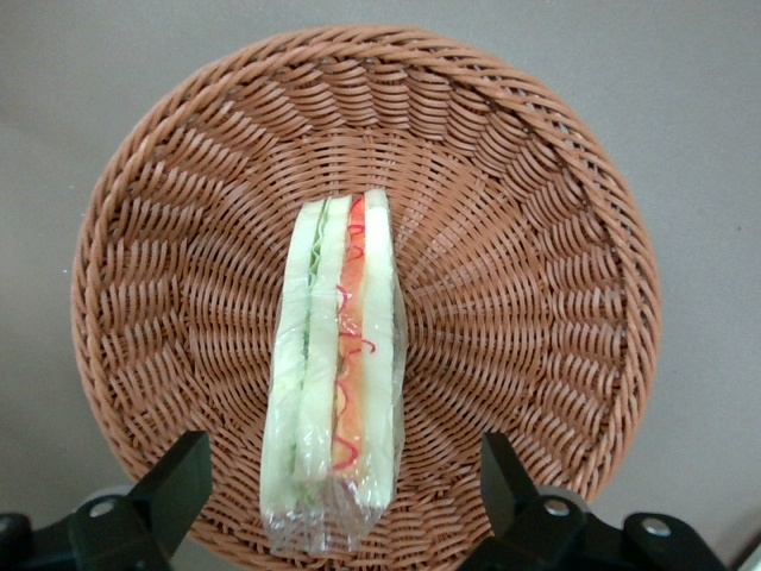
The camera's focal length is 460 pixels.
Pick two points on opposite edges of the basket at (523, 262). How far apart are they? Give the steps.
Physical size: about 28.8 cm
Opposite edges: (71, 297), (659, 297)
Size in the image = 659 - 71 = 588 px
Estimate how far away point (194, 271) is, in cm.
27.1
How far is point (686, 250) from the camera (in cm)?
26.4
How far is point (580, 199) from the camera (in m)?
0.215
